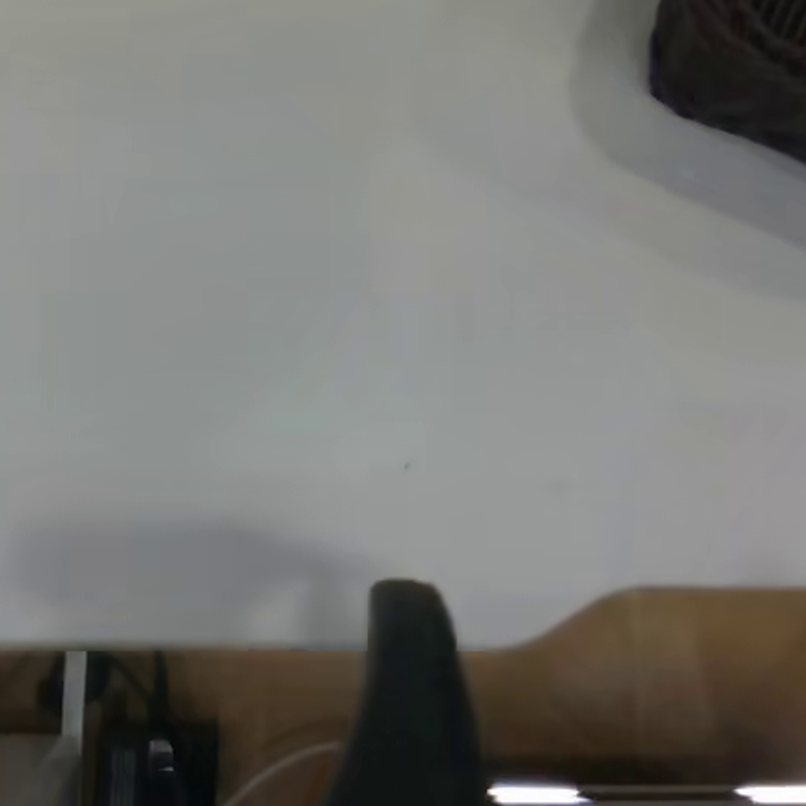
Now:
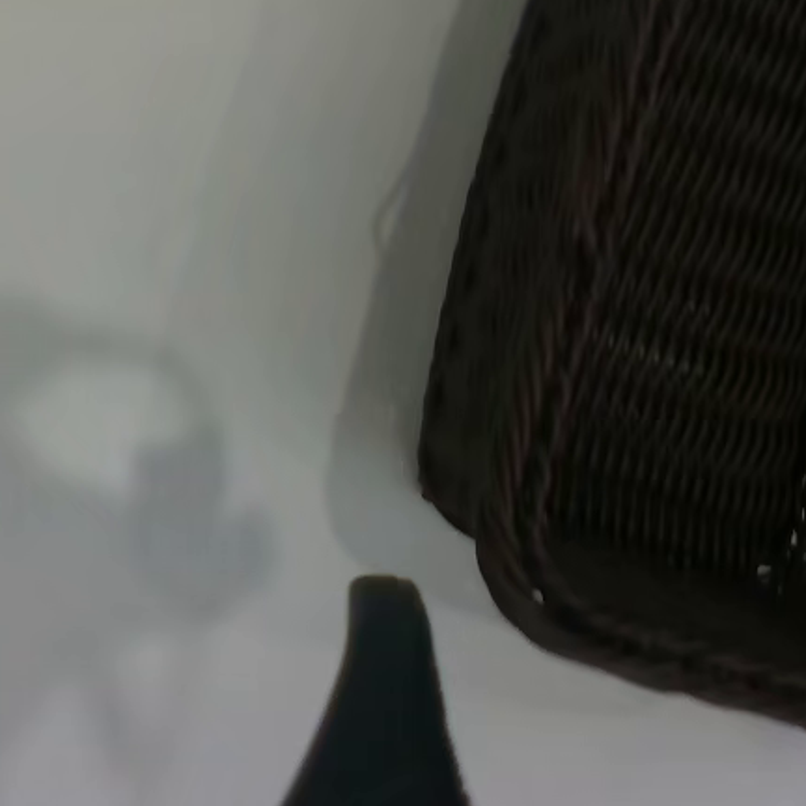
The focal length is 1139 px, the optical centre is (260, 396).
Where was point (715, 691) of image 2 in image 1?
out of view
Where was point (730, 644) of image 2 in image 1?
out of view
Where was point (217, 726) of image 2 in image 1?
[459, 264]
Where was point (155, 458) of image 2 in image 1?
[430, 50]
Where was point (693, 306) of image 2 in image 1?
out of view
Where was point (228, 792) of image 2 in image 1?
[464, 316]
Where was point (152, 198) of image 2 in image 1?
out of view
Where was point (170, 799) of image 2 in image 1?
[417, 313]
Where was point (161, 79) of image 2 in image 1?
out of view
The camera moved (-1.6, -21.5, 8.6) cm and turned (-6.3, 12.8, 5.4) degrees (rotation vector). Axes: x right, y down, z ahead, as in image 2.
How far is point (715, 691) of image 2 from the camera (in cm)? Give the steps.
In image 1: out of view, so can't triangulate
Depth ≈ 30.3 cm
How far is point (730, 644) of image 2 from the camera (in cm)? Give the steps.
In image 1: out of view, so can't triangulate
Depth ≈ 30.9 cm
